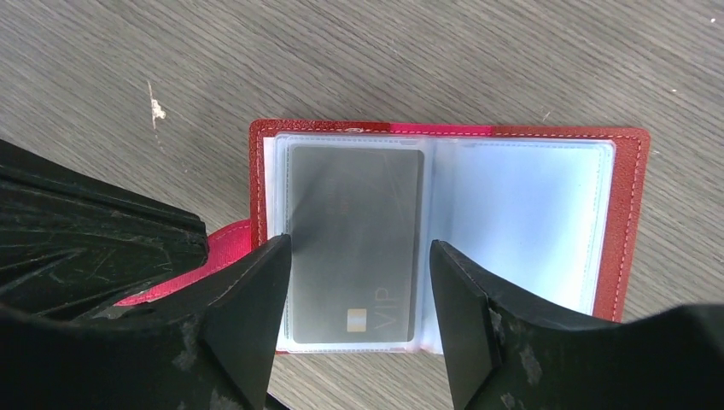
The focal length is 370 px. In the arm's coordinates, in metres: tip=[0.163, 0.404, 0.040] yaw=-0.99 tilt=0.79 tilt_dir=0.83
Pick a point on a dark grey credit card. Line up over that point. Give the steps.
Dark grey credit card: pixel (354, 231)
Going straight down, the gripper lands at: (360, 244)
Error right in the image ~ -0.003 m
Error up in the image ~ 0.005 m
Image right, in the arm's axes = (cos(yaw), sin(yaw)) = (cos(-0.99), sin(-0.99)) = (0.549, -0.836)
Image up, in the arm's axes = (-sin(yaw), cos(yaw)) = (0.836, 0.549)
Move = error right * image right + error up * image up = -0.003 * (0.549, -0.836) + 0.005 * (0.836, 0.549) = (0.003, 0.005) m
Goal = tip + move = (0.163, 0.404) + (0.003, 0.005) = (0.166, 0.409) m
Length of the move = sqrt(0.003**2 + 0.005**2) = 0.006 m
Lined up already (within 0.02 m)? 0.006 < 0.02, so yes
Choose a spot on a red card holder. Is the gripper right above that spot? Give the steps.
Red card holder: pixel (631, 214)
Going straight down, the gripper lands at: (360, 244)
Error right in the image ~ 0.108 m
Error up in the image ~ 0.014 m
Image right, in the arm's axes = (cos(yaw), sin(yaw)) = (cos(-0.99), sin(-0.99)) = (0.549, -0.836)
Image up, in the arm's axes = (-sin(yaw), cos(yaw)) = (0.836, 0.549)
Move = error right * image right + error up * image up = 0.108 * (0.549, -0.836) + 0.014 * (0.836, 0.549) = (0.071, -0.083) m
Goal = tip + move = (0.163, 0.404) + (0.071, -0.083) = (0.234, 0.321) m
Length of the move = sqrt(0.071**2 + (-0.083)**2) = 0.109 m
Lined up (within 0.02 m)? 0.109 >= 0.02, so no
